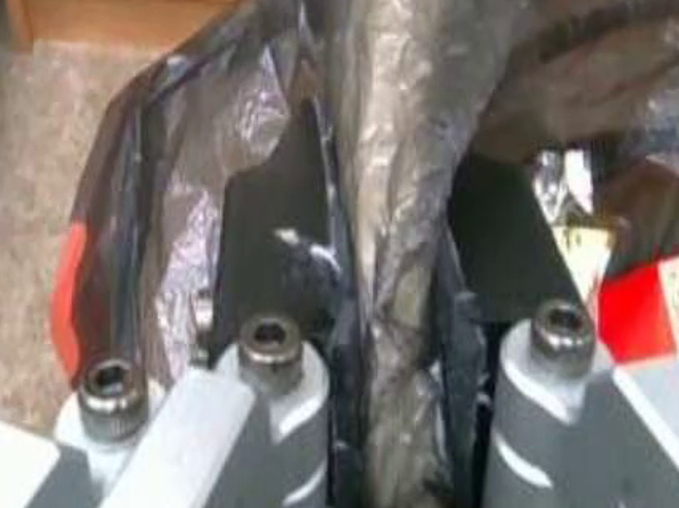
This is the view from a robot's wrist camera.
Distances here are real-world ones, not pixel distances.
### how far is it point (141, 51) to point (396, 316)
~59.7 centimetres.

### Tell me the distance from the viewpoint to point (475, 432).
~10.6 centimetres.

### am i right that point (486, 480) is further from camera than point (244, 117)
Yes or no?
No.

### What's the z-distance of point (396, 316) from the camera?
~10.7 centimetres.

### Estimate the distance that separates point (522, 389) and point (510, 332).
~0.7 centimetres.

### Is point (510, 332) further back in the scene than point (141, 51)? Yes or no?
No.

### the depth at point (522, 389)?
~9.6 centimetres.

